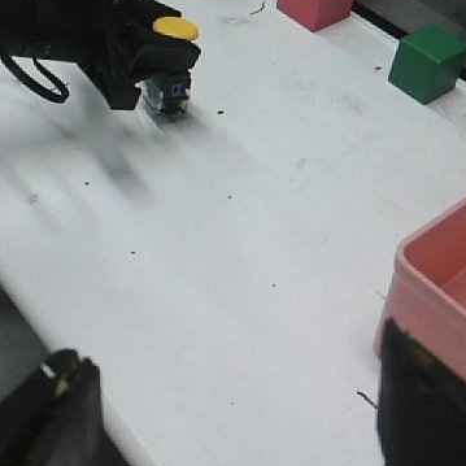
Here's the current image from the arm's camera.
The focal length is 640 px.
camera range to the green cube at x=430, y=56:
595 mm
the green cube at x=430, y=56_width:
64 mm
